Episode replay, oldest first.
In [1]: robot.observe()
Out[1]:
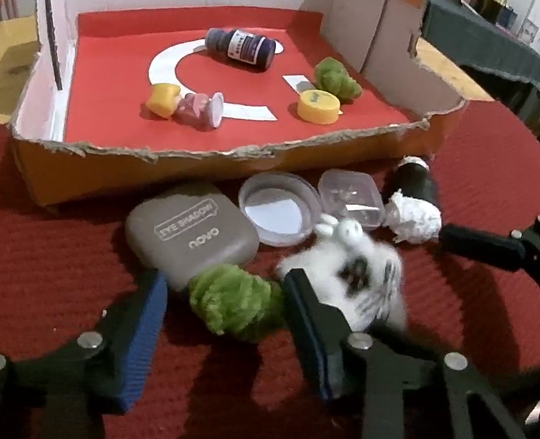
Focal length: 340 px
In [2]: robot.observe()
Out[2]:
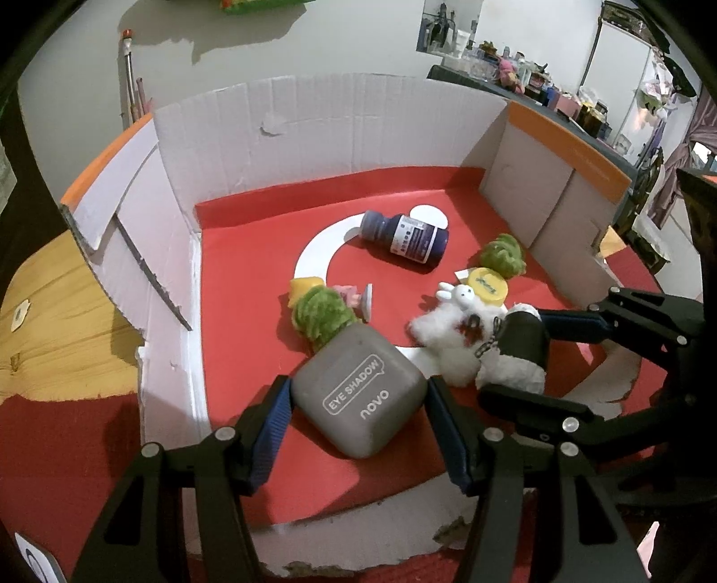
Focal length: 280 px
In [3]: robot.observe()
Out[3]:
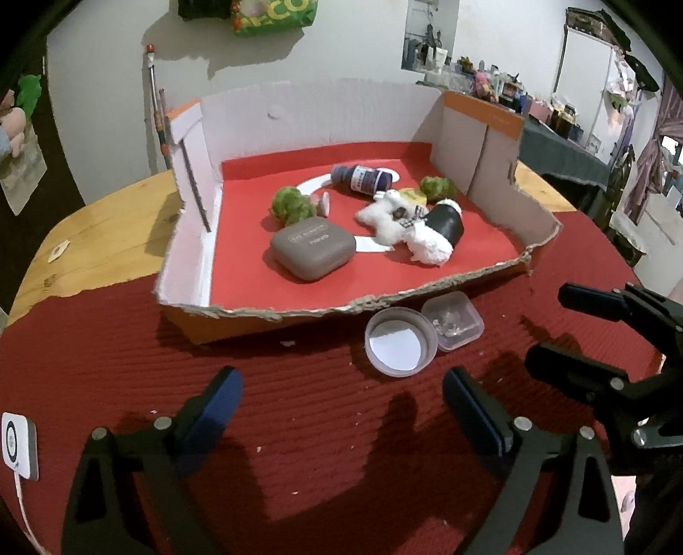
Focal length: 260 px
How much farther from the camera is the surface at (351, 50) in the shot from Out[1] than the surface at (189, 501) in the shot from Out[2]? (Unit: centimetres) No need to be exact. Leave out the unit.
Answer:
23
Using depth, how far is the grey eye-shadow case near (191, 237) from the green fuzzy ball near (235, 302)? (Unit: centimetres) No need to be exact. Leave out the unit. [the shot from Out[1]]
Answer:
4
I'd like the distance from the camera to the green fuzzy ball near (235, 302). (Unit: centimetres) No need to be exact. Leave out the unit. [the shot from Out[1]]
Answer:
11
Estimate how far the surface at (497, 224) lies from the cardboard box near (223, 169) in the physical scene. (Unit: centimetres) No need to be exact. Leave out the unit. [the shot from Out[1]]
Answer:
21
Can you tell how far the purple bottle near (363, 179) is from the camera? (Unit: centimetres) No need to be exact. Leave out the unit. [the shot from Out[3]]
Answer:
23
